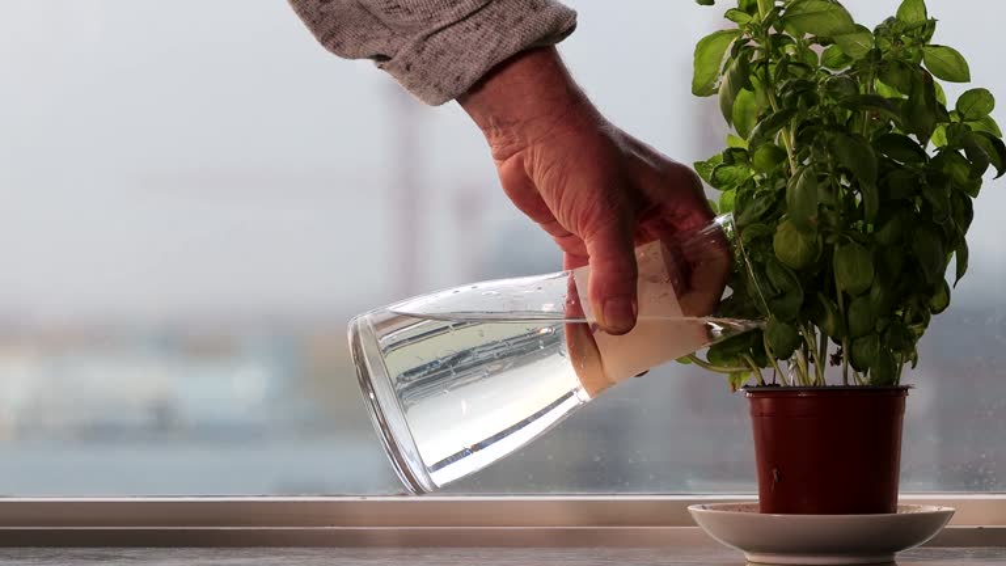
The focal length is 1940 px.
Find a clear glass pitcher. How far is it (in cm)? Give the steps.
Location: (527, 353)
Endpoints: (370, 412), (743, 262)
Apparent span = sqrt((743 - 370)^2 + (412 - 262)^2) = 402 px
True span ≈ 26.2 cm
Distance from the camera = focal length * true span / apparent span = 1940 * 26.2 / 402 = 126.4 cm
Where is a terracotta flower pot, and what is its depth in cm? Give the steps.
Location: (827, 448)
Endpoints: (755, 447), (900, 450)
Apparent span = sqrt((900 - 755)^2 + (450 - 447)^2) = 145 px
True span ≈ 9.9 cm
Distance from the camera = focal length * true span / apparent span = 1940 * 9.9 / 145 = 132.5 cm
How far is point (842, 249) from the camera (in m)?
1.294
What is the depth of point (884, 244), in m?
1.298
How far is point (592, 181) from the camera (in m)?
1.229
